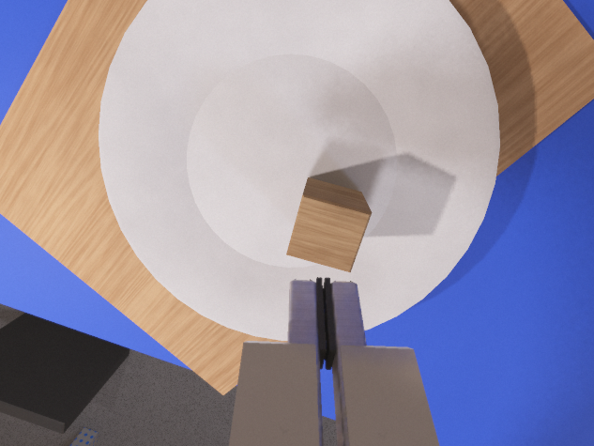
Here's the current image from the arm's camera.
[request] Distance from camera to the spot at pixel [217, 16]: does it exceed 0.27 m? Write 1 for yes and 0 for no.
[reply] 0
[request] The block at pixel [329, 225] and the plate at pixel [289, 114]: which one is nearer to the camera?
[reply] block
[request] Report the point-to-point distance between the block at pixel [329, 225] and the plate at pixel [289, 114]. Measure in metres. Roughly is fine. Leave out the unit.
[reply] 0.07
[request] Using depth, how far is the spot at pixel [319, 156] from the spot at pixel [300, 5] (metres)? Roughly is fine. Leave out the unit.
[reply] 0.08
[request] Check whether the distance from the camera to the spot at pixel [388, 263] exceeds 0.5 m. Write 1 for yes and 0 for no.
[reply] 0
